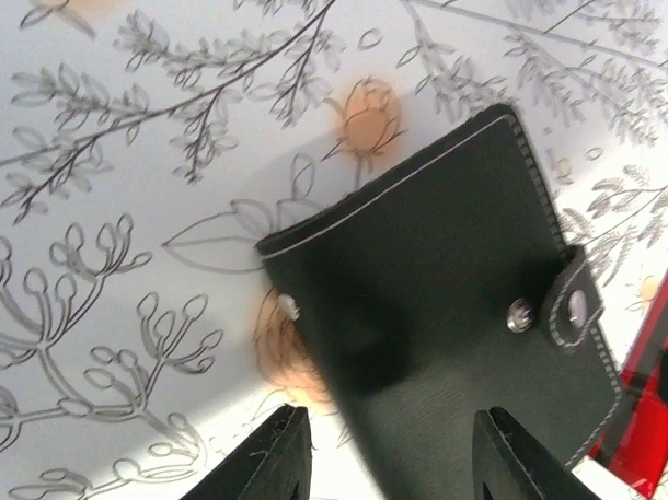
**Which one are the fingertips closer to: the black card holder at [404, 270] or the red card at [633, 448]?
1) the black card holder
2) the red card**
1) the black card holder

